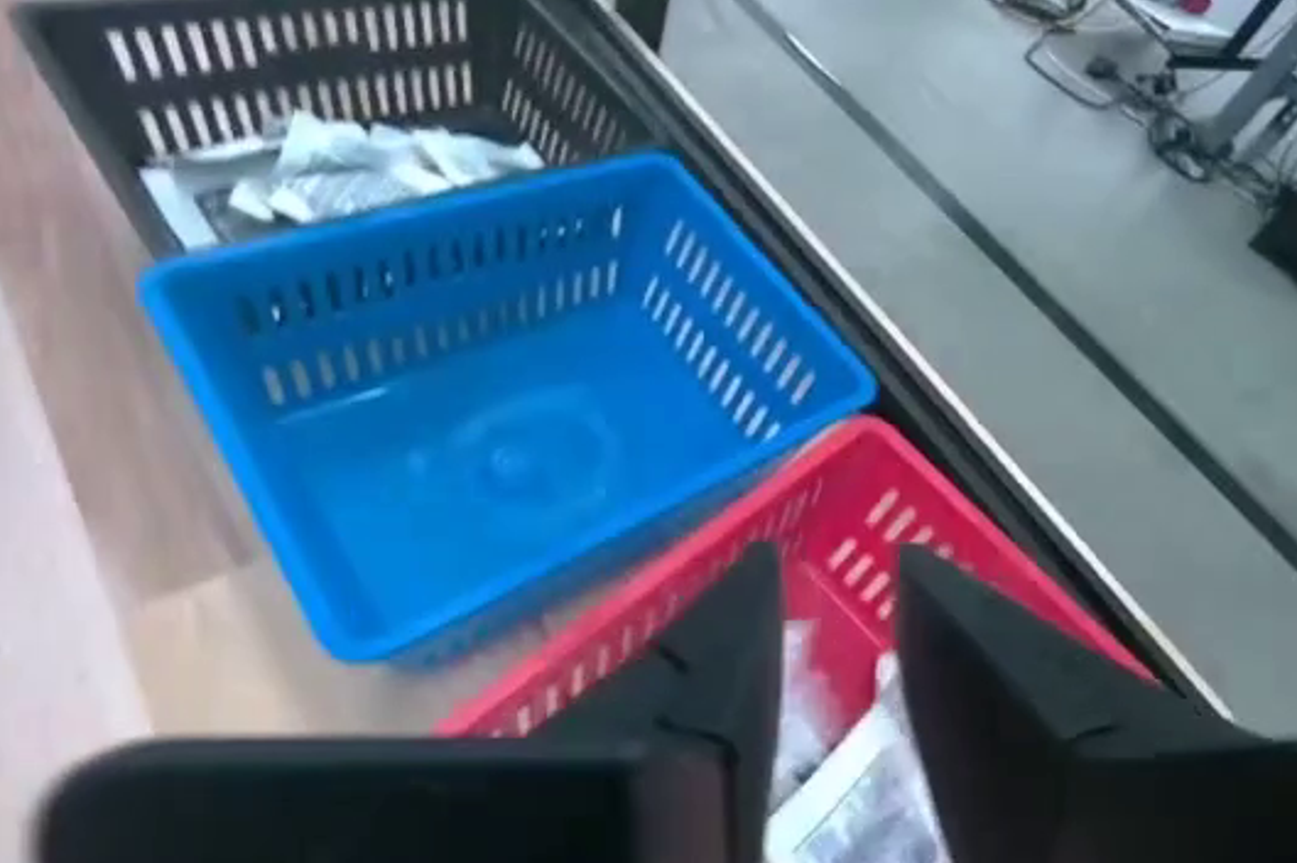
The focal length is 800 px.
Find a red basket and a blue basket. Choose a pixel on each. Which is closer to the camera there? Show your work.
Red basket: pixel (856, 498), depth ~ 23.3 cm
Blue basket: pixel (503, 368), depth ~ 26.5 cm
Compare the depths: 23.3 < 26.5
Answer: red basket
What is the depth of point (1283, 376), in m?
2.035
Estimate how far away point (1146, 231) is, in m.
2.275
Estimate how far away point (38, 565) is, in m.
0.195
